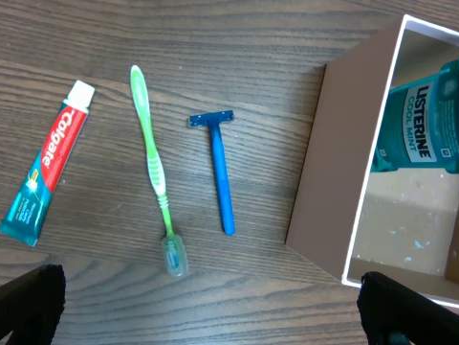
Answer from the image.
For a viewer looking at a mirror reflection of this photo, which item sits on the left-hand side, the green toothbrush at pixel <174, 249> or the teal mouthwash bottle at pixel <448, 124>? the teal mouthwash bottle
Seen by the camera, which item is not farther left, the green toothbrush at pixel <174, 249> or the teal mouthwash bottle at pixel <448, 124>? the teal mouthwash bottle
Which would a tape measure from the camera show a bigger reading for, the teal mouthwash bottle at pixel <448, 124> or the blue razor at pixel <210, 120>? the blue razor
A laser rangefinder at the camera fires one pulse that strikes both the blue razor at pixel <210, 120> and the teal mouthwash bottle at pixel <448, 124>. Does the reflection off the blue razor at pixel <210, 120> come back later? yes
